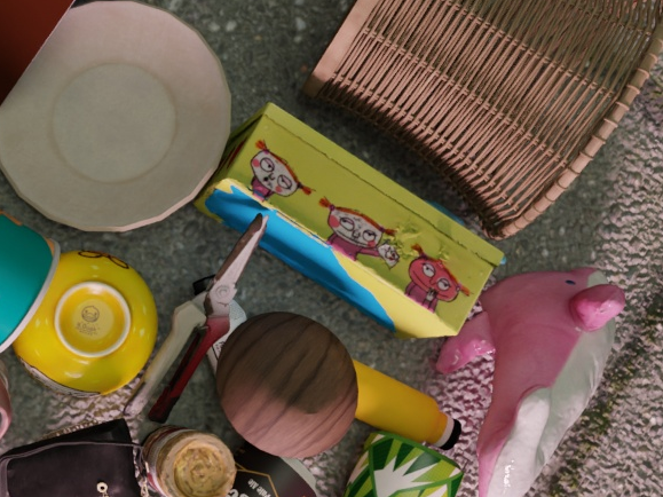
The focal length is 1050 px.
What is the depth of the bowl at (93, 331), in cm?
81.0
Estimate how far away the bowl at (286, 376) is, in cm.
81.0
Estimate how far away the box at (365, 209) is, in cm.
83.3
